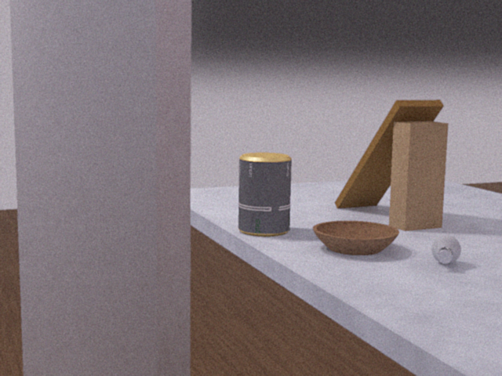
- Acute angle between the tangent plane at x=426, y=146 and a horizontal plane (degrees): 90
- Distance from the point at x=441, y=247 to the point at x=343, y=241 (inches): 4.6
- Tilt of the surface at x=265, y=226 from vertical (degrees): 0
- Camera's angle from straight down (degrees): 80
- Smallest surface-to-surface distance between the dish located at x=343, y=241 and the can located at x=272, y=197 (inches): 2.2
